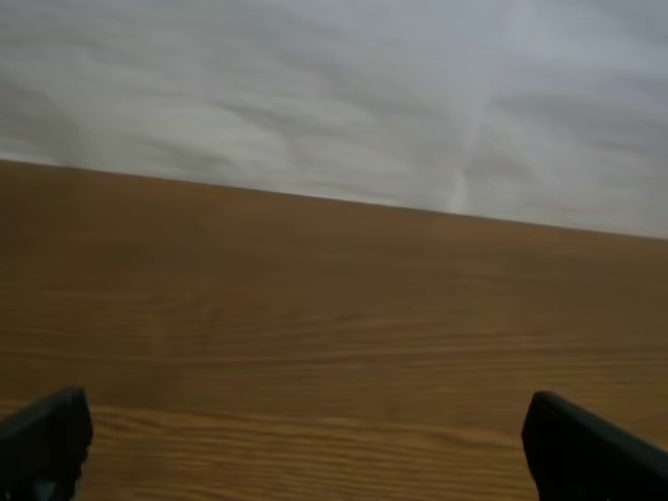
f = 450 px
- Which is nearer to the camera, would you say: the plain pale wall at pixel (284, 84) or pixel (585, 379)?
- Pixel (585, 379)
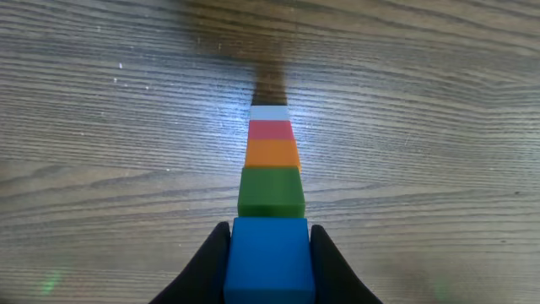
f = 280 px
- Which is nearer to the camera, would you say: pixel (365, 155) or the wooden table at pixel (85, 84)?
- The wooden table at pixel (85, 84)
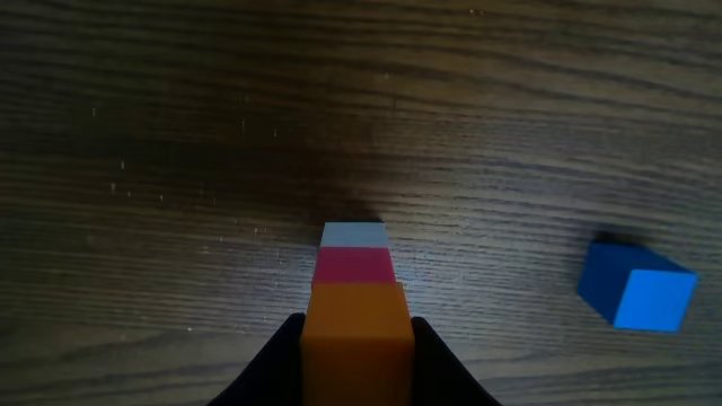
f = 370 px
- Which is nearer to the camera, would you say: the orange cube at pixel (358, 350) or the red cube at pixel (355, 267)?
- The orange cube
